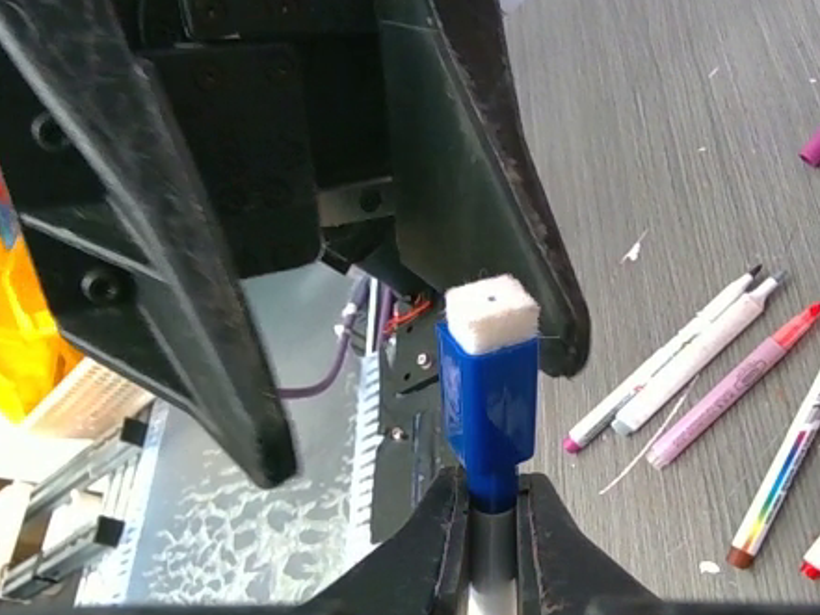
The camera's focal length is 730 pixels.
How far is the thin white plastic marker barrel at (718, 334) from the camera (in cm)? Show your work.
True size ~ 10.9 cm
Endpoints: (616, 430), (783, 274)
Apparent size = sqrt((783 - 616)**2 + (430 - 274)**2) = 229 px
Distance = focal length * true size / apparent size = 730 * 10.9 / 229 = 34.7 cm
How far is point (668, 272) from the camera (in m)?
0.399
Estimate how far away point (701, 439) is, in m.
0.346
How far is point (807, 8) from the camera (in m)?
0.402
